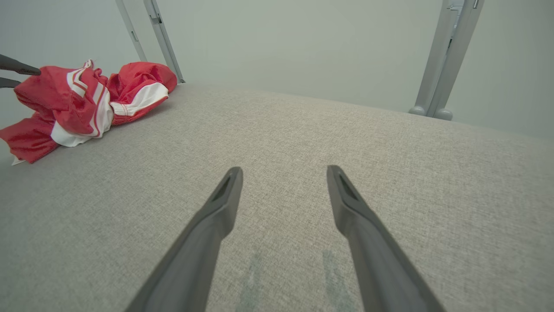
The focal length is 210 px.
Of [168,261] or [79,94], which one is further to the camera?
[79,94]

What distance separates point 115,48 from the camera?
2.500ft

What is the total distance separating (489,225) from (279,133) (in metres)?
0.205

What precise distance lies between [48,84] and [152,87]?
0.139 metres

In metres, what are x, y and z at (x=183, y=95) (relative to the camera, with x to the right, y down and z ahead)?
(-0.188, -0.122, 0.431)

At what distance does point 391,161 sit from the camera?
0.672 ft

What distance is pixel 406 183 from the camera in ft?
0.591

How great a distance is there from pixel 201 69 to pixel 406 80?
0.752 metres

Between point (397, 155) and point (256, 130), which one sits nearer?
point (397, 155)

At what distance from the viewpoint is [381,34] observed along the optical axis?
1.697 feet

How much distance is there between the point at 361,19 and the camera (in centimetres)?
52.0

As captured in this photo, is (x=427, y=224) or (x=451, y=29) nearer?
(x=427, y=224)

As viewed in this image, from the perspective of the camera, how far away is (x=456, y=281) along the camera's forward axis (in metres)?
0.119

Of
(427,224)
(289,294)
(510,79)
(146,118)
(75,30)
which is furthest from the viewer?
(75,30)

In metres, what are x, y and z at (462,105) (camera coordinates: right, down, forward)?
(0.468, -0.127, 0.518)

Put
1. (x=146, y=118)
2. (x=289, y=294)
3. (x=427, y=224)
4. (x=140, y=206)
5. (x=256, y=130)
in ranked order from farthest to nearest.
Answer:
(x=146, y=118)
(x=256, y=130)
(x=140, y=206)
(x=427, y=224)
(x=289, y=294)

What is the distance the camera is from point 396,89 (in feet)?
1.872

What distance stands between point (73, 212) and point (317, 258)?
0.778ft

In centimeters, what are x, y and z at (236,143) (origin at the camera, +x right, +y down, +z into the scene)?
(-4.8, -1.5, 25.7)

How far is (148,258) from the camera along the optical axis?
15.6cm

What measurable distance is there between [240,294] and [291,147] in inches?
5.92

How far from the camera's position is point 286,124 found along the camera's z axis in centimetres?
28.4

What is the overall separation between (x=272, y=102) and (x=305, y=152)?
0.161m
